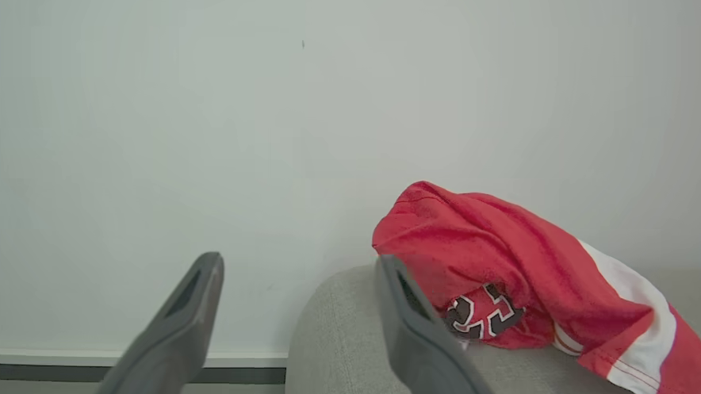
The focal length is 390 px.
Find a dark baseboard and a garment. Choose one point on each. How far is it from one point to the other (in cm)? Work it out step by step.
Dark baseboard: at (236, 375), depth ≈ 73.4 cm
Garment: at (525, 290), depth ≈ 30.4 cm
Gap across the image ≈ 37.2 cm
Depth gap = 73.4 - 30.4 = 43.0 cm
Total distance = √(gap across the image² + depth gap²) = √(37.2² + 43.0²) = 56.9 cm
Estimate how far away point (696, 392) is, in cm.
24.8
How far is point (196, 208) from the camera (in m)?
0.596
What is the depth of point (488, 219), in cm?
33.0
